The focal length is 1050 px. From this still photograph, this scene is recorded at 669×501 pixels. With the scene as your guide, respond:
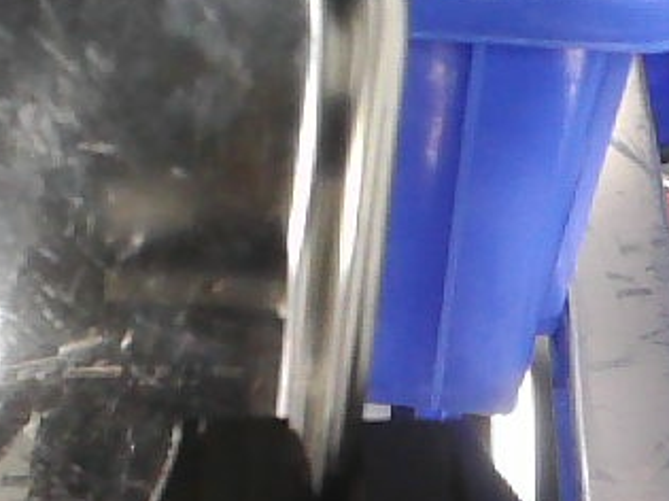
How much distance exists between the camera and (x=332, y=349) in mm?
136

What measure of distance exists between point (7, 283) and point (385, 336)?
20.3 cm

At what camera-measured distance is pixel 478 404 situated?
38.5 cm

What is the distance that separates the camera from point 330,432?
121 millimetres

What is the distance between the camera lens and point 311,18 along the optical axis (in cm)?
14.8

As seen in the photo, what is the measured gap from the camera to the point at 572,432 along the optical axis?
0.321 metres

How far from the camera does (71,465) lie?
0.171m

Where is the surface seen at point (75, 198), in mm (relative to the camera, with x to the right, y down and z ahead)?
(-40, -8, 163)

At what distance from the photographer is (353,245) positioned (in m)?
0.142

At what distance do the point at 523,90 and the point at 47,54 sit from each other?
124mm

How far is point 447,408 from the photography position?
1.268 feet

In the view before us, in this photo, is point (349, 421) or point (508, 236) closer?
point (349, 421)

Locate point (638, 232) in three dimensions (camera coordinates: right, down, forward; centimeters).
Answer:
(10.2, -0.6, 36.5)

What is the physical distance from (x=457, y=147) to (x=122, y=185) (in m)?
0.123

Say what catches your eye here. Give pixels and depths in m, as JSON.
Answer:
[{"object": "blue bin", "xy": [519, 158], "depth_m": 0.268}]

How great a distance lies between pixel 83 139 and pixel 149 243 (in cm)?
1.9

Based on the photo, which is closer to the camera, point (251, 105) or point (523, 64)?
point (251, 105)

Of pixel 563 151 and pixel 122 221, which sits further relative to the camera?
pixel 563 151
